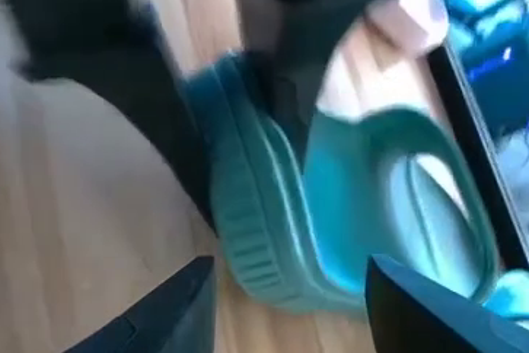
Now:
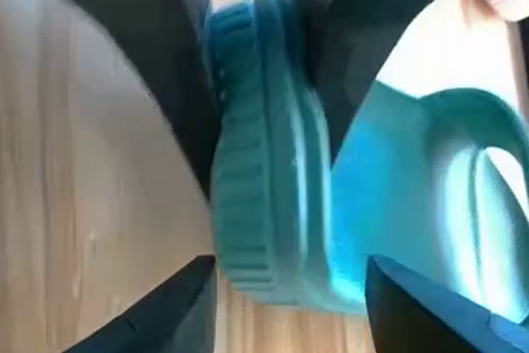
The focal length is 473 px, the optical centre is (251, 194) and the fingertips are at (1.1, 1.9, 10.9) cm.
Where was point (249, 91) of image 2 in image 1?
[226, 130]
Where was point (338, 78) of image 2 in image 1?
[292, 107]
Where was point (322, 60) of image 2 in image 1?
[276, 97]
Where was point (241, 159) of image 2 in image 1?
[232, 182]
